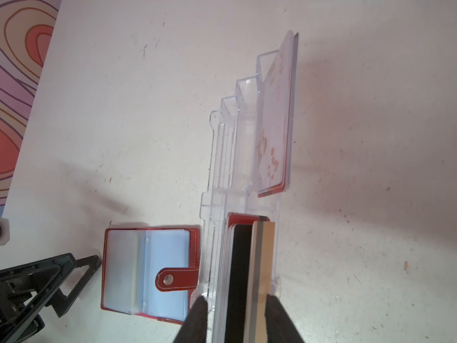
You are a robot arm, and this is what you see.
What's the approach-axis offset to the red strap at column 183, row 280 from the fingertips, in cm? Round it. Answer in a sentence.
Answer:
That'd be 9 cm.
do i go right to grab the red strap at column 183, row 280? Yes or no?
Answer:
No
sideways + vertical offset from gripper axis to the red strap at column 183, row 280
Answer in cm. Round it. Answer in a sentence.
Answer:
Shift 5 cm left and 9 cm down.
